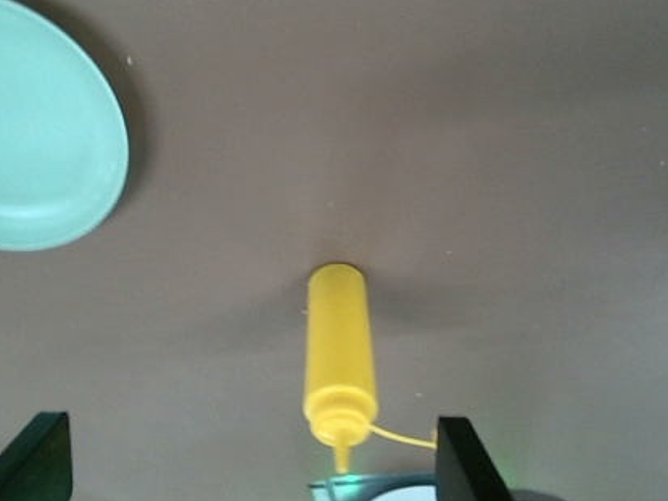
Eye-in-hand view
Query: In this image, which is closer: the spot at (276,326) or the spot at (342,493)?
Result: spot at (276,326)
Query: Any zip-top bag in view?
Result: nope
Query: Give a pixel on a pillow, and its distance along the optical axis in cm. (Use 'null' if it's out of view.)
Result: null
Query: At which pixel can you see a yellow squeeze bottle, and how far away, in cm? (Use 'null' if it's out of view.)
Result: (342,353), 43.7 centimetres
